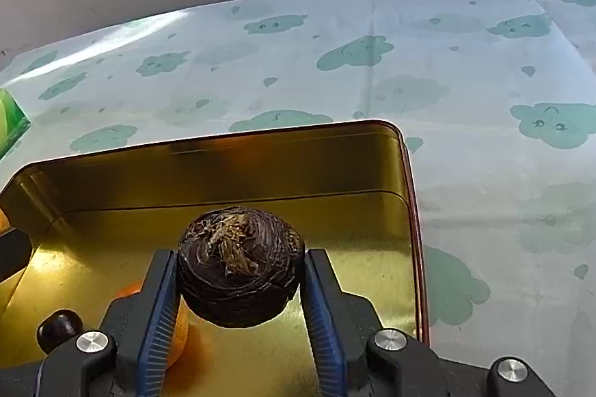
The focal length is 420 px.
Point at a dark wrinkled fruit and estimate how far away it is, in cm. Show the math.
Location: (240, 258)
Endpoints: (178, 265), (301, 268)
Span in the image = sqrt((301 - 178)**2 + (268 - 265)**2) = 123 px
True span ~ 3.3 cm
Depth = focal length * true span / span in the image = 420 * 3.3 / 123 = 11.3 cm
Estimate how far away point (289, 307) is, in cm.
17.9
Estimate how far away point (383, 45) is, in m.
0.326
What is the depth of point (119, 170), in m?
0.241
